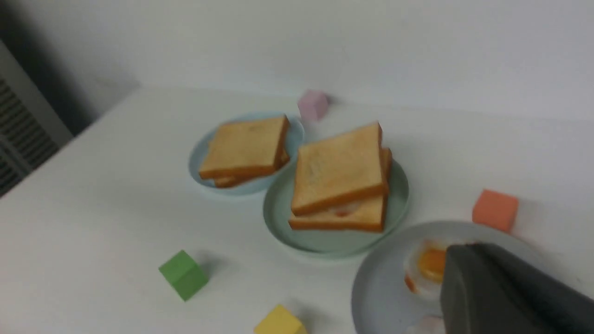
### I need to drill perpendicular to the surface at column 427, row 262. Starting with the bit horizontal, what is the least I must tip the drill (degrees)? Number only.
82

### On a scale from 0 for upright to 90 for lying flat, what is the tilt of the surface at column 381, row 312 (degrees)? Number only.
87

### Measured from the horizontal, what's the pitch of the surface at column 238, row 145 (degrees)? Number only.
1

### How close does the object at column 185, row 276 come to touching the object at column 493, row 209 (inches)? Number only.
12

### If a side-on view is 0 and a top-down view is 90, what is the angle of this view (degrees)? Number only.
39

